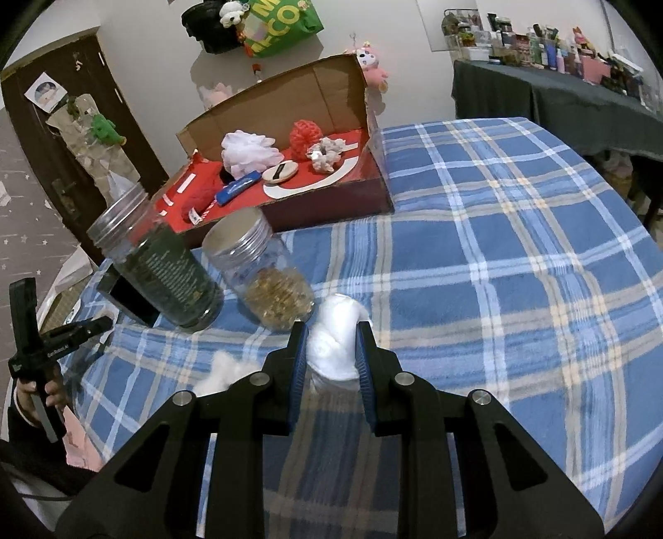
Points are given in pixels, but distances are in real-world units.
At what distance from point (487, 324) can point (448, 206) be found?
11.7 centimetres

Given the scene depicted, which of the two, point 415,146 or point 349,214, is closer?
point 349,214

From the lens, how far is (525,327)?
0.108 m

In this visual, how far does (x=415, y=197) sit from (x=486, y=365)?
0.162m

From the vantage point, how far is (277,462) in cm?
10.6

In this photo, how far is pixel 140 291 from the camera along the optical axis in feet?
0.531

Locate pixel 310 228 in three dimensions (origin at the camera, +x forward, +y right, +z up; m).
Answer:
(0.228, -0.017, 0.032)

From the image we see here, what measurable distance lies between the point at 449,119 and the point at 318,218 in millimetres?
1212

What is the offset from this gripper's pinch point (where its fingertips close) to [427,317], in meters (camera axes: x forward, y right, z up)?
(0.011, 0.057, 0.005)

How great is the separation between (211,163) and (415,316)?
495 millimetres

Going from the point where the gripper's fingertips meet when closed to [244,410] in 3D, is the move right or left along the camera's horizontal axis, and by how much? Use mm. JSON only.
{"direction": "left", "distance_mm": 26}

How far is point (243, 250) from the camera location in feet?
0.409

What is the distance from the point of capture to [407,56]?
2.720 feet

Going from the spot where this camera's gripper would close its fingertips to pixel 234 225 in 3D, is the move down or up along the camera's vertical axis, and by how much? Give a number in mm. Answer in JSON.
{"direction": "up", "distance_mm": 58}

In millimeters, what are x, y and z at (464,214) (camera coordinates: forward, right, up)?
(189, 112, 42)

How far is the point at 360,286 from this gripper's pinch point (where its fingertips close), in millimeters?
54

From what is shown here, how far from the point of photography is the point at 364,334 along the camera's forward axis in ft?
0.348

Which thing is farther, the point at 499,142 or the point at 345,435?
the point at 499,142

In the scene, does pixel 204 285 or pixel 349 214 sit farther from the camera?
pixel 349 214

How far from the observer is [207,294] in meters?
0.195

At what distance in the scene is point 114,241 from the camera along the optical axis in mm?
126

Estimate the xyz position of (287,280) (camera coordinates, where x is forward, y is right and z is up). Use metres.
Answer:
(0.153, -0.025, -0.010)

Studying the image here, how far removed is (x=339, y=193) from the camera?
0.202 metres

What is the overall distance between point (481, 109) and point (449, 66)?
344 mm

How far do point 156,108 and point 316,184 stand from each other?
1.588 m

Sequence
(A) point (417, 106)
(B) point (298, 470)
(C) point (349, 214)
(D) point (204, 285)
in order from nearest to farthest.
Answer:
(B) point (298, 470) < (D) point (204, 285) < (C) point (349, 214) < (A) point (417, 106)

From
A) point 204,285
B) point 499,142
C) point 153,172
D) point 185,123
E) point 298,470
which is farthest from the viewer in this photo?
point 153,172
